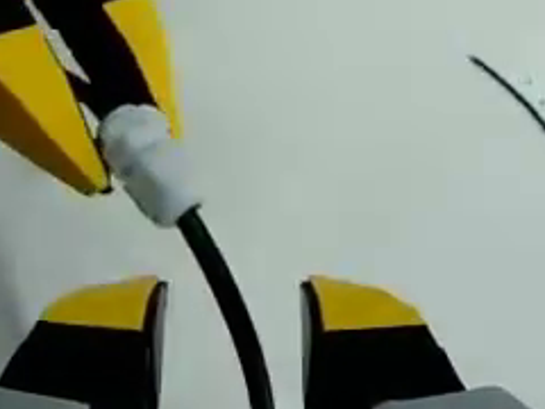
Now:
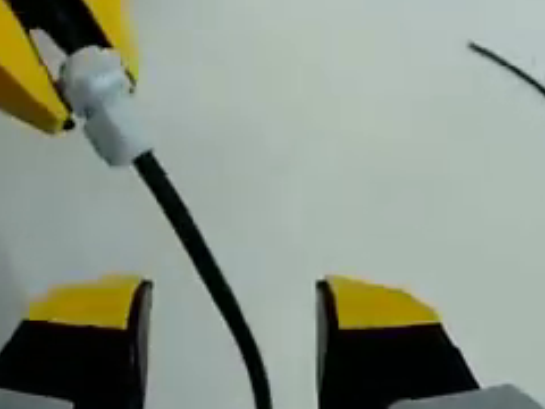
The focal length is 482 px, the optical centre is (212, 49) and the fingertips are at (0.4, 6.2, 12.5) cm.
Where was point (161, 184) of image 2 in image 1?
[196, 230]
